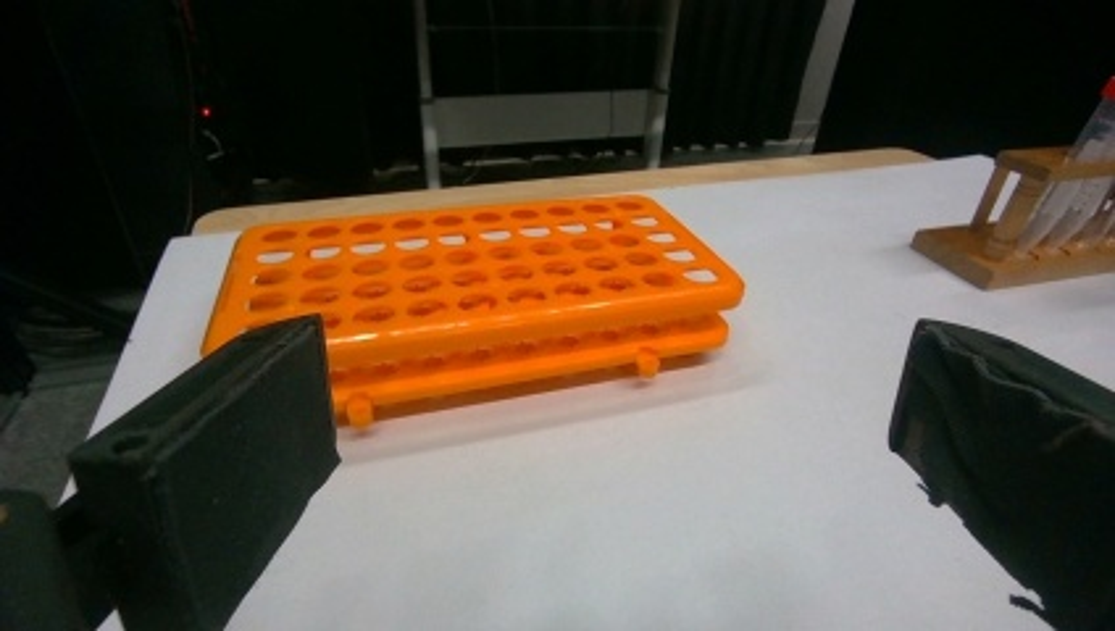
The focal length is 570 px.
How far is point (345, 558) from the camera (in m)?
0.20
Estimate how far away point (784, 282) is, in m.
0.39
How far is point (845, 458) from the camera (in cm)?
25.4
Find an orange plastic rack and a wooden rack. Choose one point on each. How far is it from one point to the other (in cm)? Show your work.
Orange plastic rack: at (485, 295), depth: about 26.7 cm
Wooden rack: at (969, 248), depth: about 40.6 cm
Offset across the image: about 33.1 cm
Depth offset = 40.6 - 26.7 = 13.9 cm
Straight-line distance = sqrt(offset across the image^2 + depth offset^2) = sqrt(33.1^2 + 13.9^2) = 35.9 cm
